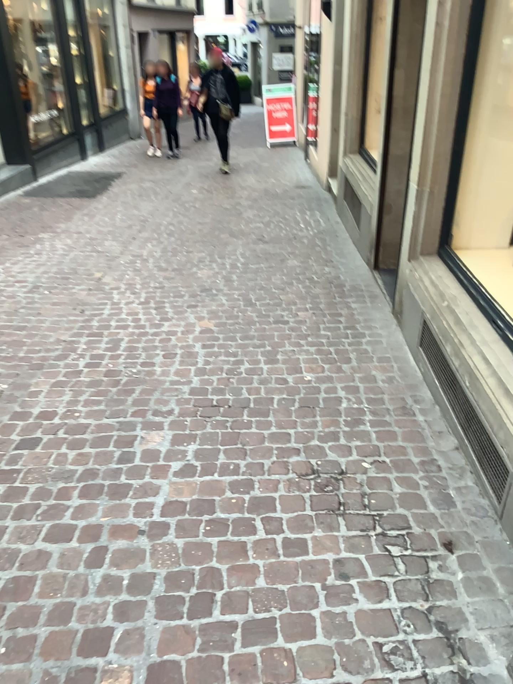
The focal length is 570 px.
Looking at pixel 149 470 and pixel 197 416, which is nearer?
pixel 149 470

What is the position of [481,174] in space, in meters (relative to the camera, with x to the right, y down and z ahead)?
(1.17, -0.83, 2.94)

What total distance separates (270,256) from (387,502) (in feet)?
10.3

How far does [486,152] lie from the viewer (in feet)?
9.48

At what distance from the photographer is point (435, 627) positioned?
1581mm

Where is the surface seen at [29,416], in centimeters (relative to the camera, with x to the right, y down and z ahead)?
(-107, 39, 268)

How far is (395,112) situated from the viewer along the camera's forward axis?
12.4 ft

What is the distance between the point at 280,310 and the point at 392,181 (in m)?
1.20

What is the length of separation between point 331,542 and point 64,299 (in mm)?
2927

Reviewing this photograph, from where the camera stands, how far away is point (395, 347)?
3195mm

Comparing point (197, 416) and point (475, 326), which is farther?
point (197, 416)

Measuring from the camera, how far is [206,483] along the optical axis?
219cm

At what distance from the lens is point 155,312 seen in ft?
12.6

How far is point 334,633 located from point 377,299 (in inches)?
103

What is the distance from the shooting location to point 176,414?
2.66 m

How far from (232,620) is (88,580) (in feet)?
1.60

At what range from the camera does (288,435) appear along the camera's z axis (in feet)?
8.11

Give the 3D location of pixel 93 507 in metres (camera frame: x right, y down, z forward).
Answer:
(-0.59, 0.63, 2.08)

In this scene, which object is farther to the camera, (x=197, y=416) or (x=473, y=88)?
(x=473, y=88)

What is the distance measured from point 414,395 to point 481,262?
803 mm

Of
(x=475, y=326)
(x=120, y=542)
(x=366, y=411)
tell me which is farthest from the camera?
(x=366, y=411)

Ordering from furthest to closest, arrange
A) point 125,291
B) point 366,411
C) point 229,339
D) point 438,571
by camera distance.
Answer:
point 125,291 > point 229,339 > point 366,411 > point 438,571

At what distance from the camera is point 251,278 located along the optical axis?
14.5 feet
